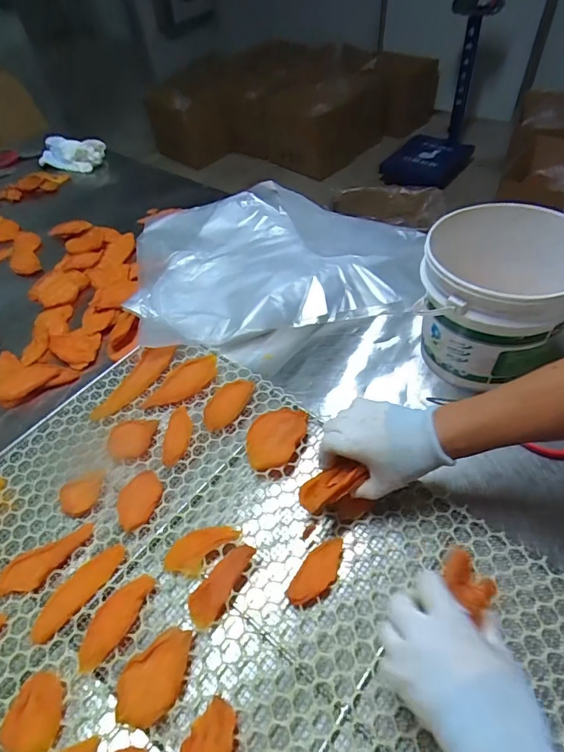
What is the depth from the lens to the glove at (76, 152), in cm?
114.2
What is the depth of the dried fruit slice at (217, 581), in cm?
47.2
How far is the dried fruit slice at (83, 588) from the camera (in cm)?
47.5
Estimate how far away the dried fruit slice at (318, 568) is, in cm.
47.0
